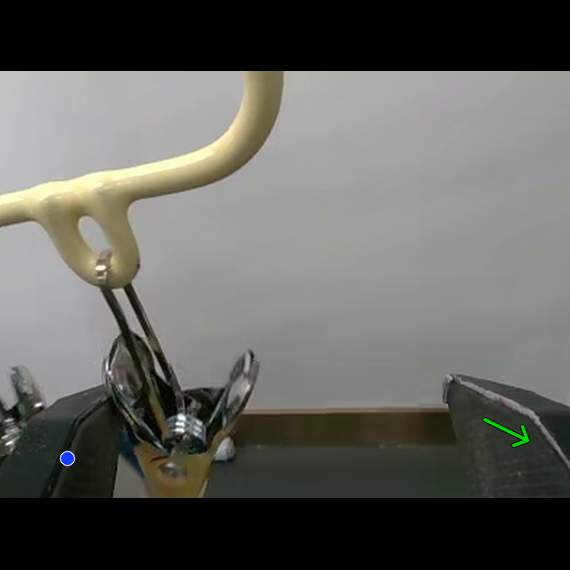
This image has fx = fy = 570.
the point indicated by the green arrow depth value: 3.1 inches
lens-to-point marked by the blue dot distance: 2.8 inches
